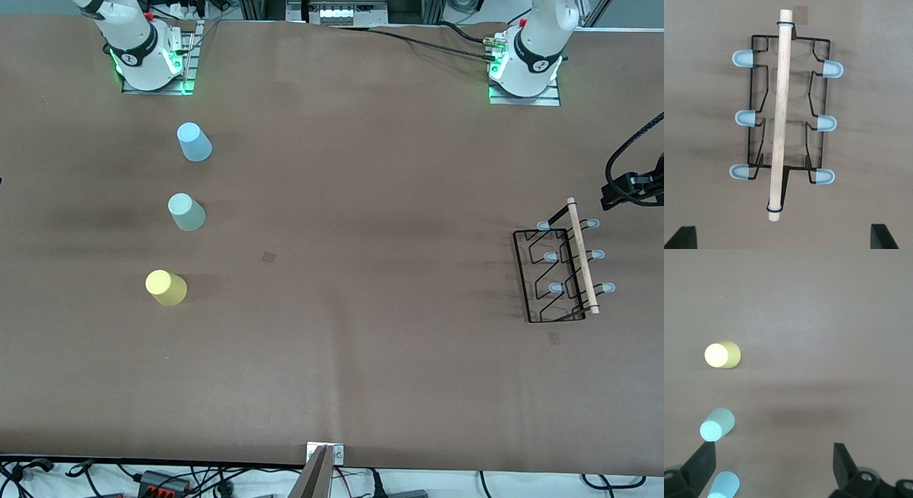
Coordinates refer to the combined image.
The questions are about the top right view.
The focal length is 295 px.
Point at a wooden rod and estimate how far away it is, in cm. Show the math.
Pixel: (780, 111)
Edges: (774, 221), (786, 9)
Size in the image = √((786 - 774)² + (221 - 9)²) = 212 px
Physical size ≈ 25.3 cm
Depth = focal length × physical size / size in the image = 295 × 25.3 / 212 = 35.2 cm
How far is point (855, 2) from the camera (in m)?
0.483
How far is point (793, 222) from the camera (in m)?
0.551
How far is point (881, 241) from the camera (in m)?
0.129
